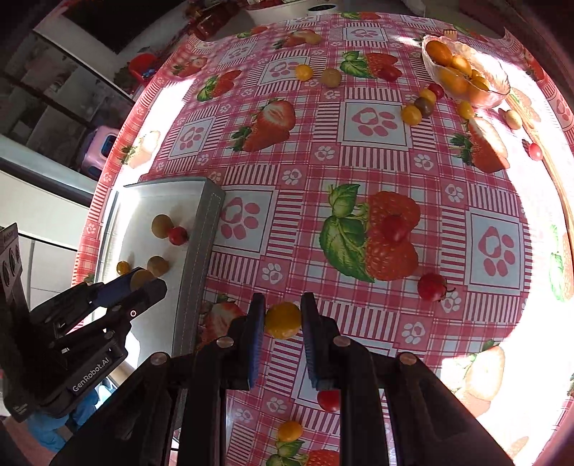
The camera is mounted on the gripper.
What depth would a depth sensor at the camera report for the point at <409, 410>?
0.042 meters

Depth estimate for the yellow tomato at pixel <283, 320>, please.
0.111 meters

Camera distance of the point at <293, 331>?
0.113 meters

Who's closer to the camera, the point at <120, 195> or the point at <155, 105>?
the point at <120, 195>

